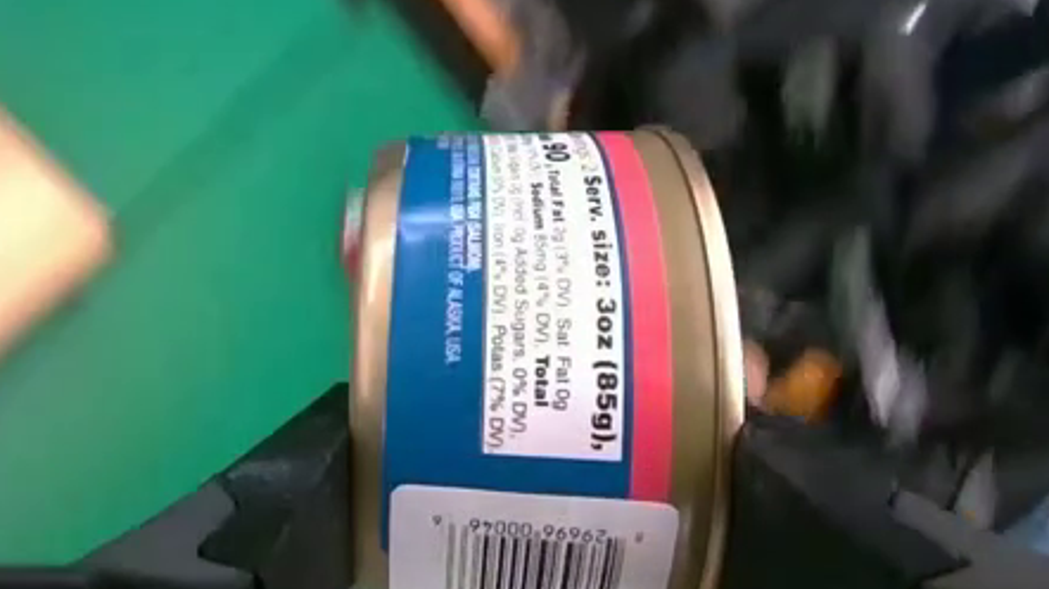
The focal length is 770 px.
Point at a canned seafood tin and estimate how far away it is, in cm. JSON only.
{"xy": [549, 331], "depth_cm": 8.4}
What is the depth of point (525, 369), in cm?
8.3
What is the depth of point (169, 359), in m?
0.32
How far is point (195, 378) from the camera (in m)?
0.32
